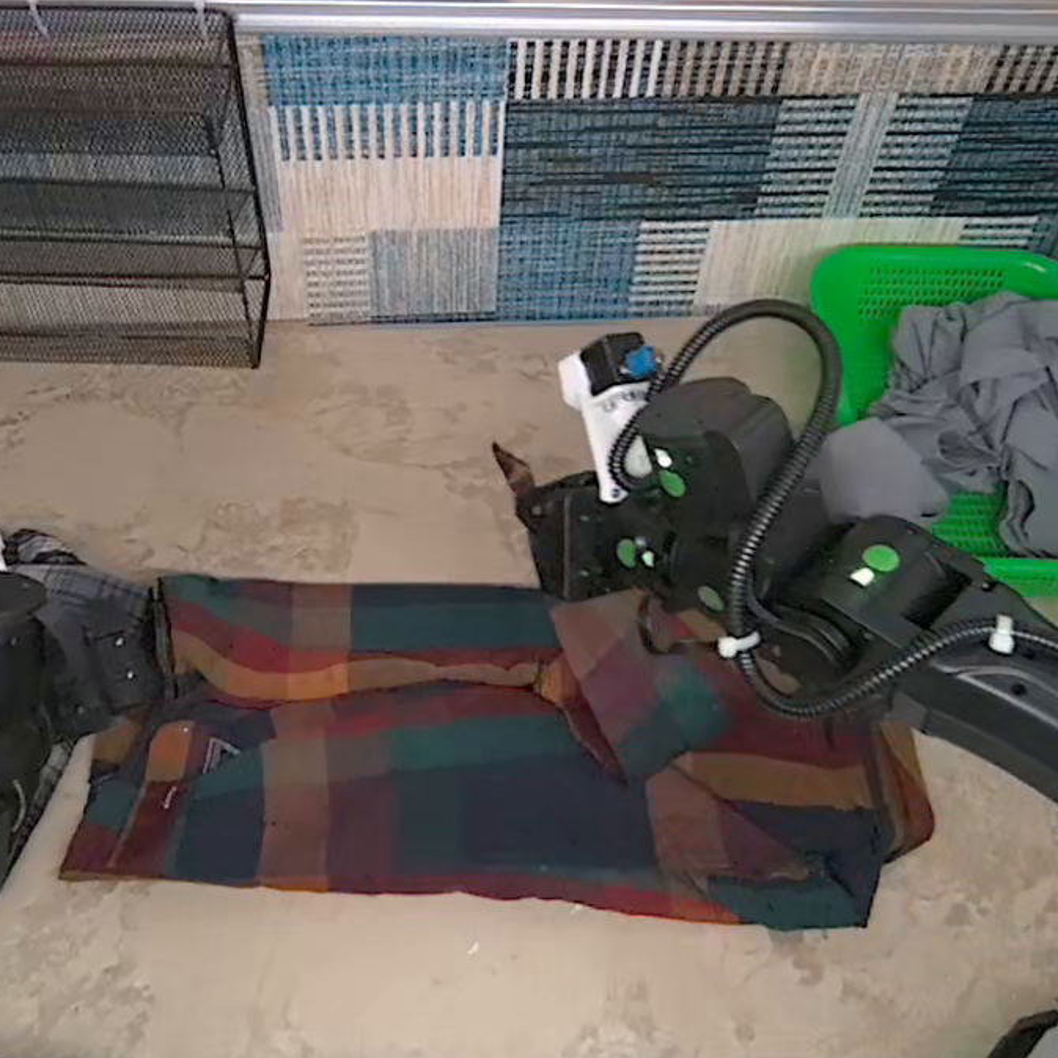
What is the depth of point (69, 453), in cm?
115.4
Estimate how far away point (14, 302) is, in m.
1.235
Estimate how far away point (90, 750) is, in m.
0.937
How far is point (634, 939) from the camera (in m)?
0.852
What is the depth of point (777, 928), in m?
0.847
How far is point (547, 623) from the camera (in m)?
0.760
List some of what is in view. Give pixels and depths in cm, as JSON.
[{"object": "black wire mesh shelf", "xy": [25, 184], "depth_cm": 113.0}]
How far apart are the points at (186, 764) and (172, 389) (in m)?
0.413
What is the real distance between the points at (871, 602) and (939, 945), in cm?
46.1
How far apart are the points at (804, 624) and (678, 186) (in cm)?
70.1
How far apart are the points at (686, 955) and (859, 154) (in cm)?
73.4
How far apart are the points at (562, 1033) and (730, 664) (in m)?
0.398
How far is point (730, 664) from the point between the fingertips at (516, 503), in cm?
23.5
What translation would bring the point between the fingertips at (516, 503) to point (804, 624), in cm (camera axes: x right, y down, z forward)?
11.2, 4.4, -22.9
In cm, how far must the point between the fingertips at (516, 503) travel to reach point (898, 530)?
26.5
